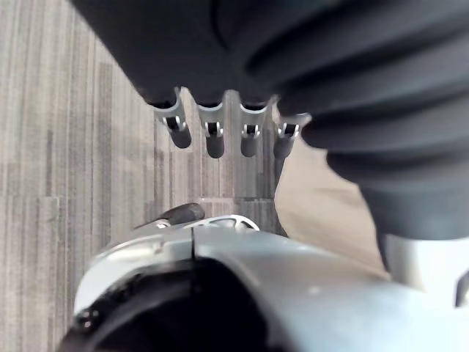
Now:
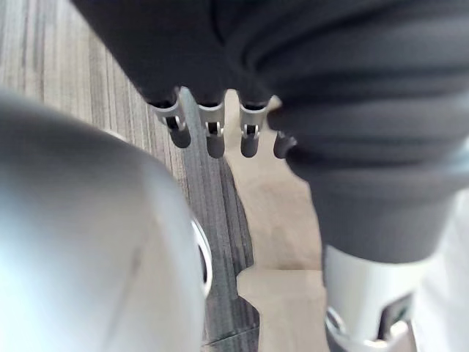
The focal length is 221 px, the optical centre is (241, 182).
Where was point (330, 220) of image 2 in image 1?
on the gripper
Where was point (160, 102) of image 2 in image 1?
on the gripper
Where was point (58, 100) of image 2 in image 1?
out of view
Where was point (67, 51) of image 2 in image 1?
out of view
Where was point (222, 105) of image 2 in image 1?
on the gripper
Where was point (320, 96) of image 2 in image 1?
on the gripper
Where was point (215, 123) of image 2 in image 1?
on the gripper
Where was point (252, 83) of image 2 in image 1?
on the gripper
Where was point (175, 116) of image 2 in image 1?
on the gripper
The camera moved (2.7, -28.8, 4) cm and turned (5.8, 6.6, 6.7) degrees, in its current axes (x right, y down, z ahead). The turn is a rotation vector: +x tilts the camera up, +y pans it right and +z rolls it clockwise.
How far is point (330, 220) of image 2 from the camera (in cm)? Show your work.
Match in image 1: it moves with the camera, so can't triangulate
Depth ~ 7.1 cm
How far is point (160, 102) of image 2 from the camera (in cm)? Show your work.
Match in image 1: it moves with the camera, so can't triangulate
Depth ~ 10.7 cm
